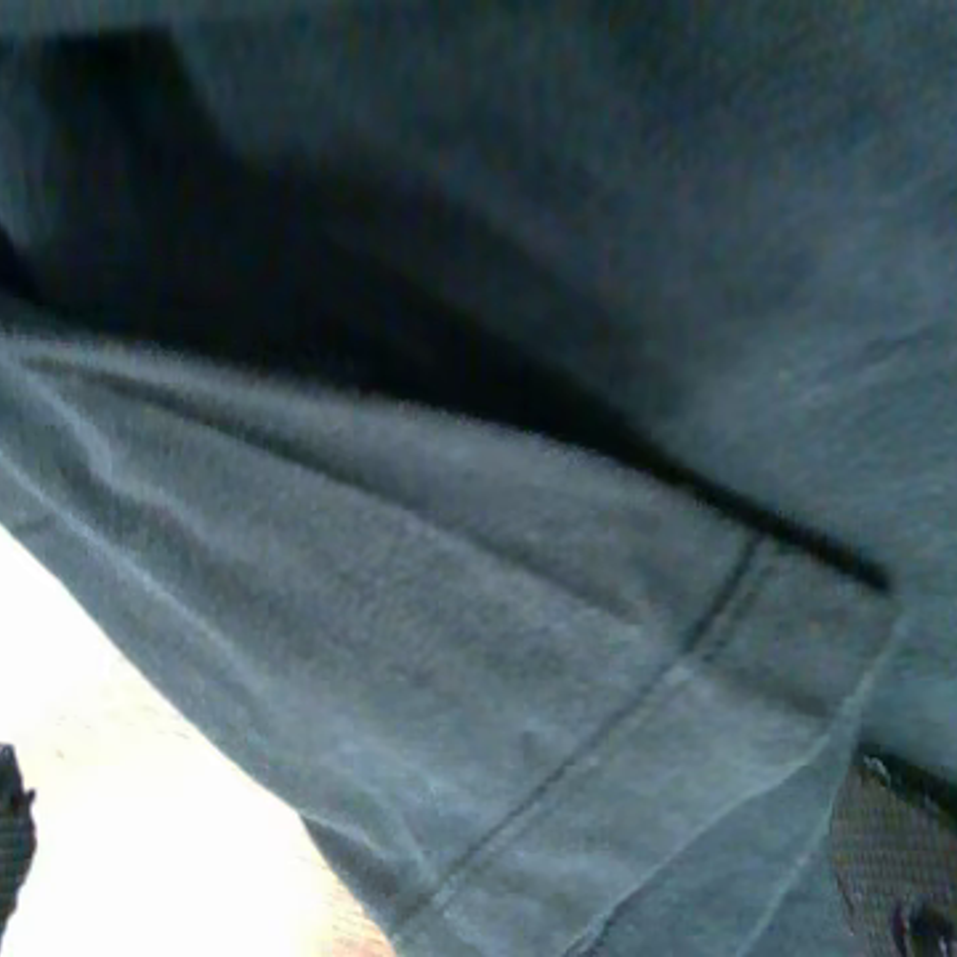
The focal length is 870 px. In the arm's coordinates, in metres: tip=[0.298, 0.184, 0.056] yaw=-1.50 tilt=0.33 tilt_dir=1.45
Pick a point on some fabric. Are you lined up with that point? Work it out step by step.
Fabric: pixel (607, 386)
Where the gripper would land: (546, 555)
Offset right in the picture ≈ 0.007 m
Offset up in the picture ≈ 0.030 m
Picture right, in the arm's axes = (cos(yaw), sin(yaw)) = (cos(-1.50), sin(-1.50)) = (0.071, -0.997)
Picture up, in the arm's axes = (-sin(yaw), cos(yaw)) = (0.997, 0.071)
Move = offset right × picture right + offset up × picture up = 0.007 × (0.071, -0.997) + 0.030 × (0.997, 0.071) = (0.030, -0.005) m
New position = tip + move = (0.298, 0.184) + (0.030, -0.005) = (0.328, 0.179) m
Distance to move = √(0.030² + (-0.005)²) = 0.030 m
Lined up (within 0.02 m)? 0.030 ≥ 0.02, so no
